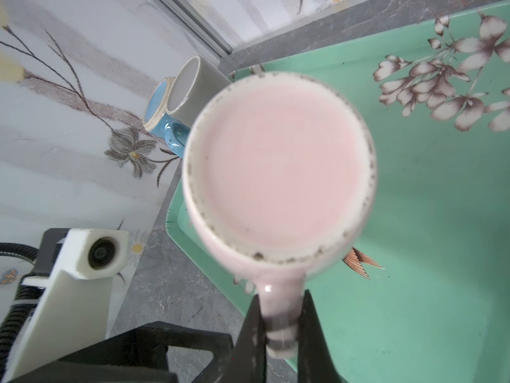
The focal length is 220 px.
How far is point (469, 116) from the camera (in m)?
0.167
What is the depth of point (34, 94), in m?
0.356
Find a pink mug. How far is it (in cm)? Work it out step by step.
Location: (279, 164)
Endpoints: (184, 158), (350, 248)
Size in pixels = sqrt((350 - 184)^2 + (248 - 158)^2) = 189 px
Real size: about 4.9 cm
Distance from the camera = focal length * real size / size in pixels = 220 * 4.9 / 189 = 5.7 cm
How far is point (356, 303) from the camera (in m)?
0.177
